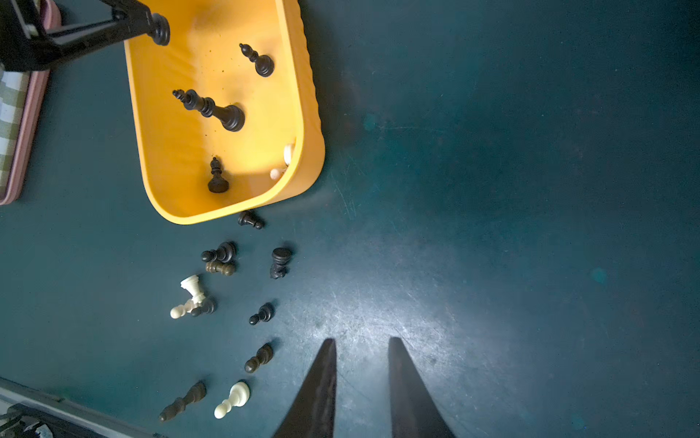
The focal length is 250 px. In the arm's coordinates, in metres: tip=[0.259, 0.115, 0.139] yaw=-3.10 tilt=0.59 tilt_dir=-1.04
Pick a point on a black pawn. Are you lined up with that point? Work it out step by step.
Black pawn: pixel (263, 61)
Where the gripper would land: (399, 283)
Offset right in the picture ≈ -0.134 m
Offset up in the picture ≈ 0.205 m
Picture right, in the arm's axes = (cos(yaw), sin(yaw)) = (cos(-3.10), sin(-3.10)) = (-0.999, -0.042)
Picture up, in the arm's axes = (-sin(yaw), cos(yaw)) = (0.042, -0.999)
Move = offset right · picture right + offset up · picture up = -0.134 · (-0.999, -0.042) + 0.205 · (0.042, -0.999) = (0.142, -0.199) m
Goal = tip + move = (0.259, 0.115) + (0.142, -0.199) = (0.401, -0.084) m
Length of the move = √(0.142² + (-0.199)²) = 0.244 m
Lined up (within 0.02 m)? 0.244 ≥ 0.02, so no
